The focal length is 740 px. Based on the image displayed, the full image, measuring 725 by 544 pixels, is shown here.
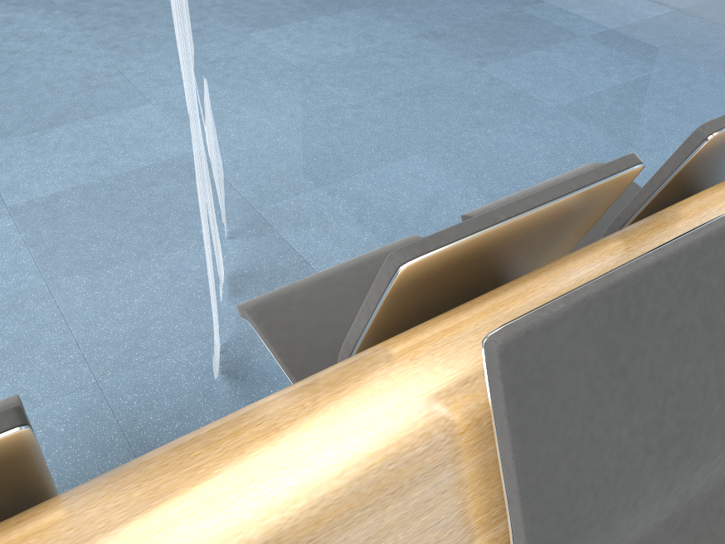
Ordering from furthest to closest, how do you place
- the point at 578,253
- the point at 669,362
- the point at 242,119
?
the point at 242,119, the point at 578,253, the point at 669,362

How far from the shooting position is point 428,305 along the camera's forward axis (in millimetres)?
1177

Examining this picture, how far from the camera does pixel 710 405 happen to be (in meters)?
1.10

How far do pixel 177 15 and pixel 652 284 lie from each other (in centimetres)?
108

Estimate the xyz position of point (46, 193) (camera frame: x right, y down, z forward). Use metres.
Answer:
(-1.15, -0.29, 2.65)

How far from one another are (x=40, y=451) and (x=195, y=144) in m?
1.02

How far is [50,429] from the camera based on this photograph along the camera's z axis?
1834mm

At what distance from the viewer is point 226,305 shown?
7.24ft

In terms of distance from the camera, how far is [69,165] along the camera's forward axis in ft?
9.18

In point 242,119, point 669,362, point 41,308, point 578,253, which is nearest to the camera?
point 669,362

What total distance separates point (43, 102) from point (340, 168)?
4.67 feet

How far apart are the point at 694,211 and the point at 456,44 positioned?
109 inches

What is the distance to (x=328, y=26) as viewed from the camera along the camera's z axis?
3953 millimetres

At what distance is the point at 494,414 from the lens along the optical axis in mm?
894

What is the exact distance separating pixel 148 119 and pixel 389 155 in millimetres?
1051

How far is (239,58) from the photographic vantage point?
360 cm

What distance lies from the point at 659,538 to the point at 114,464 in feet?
3.98

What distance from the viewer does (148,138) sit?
9.76 feet

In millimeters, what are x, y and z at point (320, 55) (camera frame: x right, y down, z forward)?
(-209, -1079, 3645)

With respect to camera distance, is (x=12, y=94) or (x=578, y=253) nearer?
(x=578, y=253)

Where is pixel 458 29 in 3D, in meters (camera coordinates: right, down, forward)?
(0.52, -1.31, 3.95)

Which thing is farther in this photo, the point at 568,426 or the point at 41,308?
the point at 41,308

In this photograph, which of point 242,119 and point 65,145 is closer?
point 65,145
